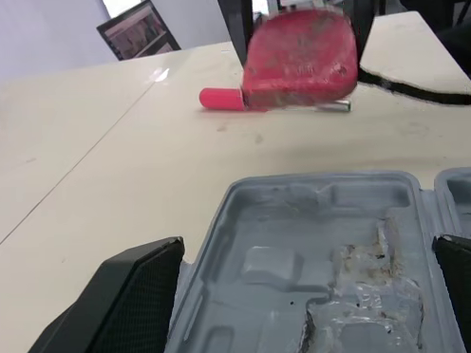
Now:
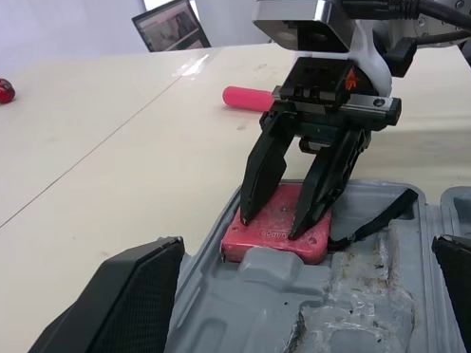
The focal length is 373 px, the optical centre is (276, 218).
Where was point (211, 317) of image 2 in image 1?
[217, 325]
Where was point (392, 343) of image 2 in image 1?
[402, 332]
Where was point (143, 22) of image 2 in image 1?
[109, 30]
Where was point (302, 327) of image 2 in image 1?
[311, 326]
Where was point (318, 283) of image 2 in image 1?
[322, 279]
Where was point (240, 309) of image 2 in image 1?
[246, 315]
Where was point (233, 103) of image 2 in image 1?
[210, 105]
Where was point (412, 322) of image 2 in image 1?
[421, 310]
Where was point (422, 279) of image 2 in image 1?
[425, 265]
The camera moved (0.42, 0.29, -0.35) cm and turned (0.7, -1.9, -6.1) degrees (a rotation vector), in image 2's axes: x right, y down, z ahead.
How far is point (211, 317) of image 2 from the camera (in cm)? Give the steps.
Same point in image 1: (217, 325)
Lens distortion: small
Corrected for the turn = (217, 325) rotated by (-0.7, 1.9, 6.1) degrees = (218, 323)
Shift in x = 218 - 211 = 7 px, too small to triangulate
Depth by eye: about 18.8 cm
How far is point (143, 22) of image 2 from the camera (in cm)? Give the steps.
Same point in image 1: (109, 30)
Lens distortion: small
Corrected for the turn = (109, 30) rotated by (-0.7, 1.9, 6.1) degrees = (145, 22)
Shift in x = 145 - 143 = 2 px, too small to triangulate
Depth by eye: about 85.4 cm
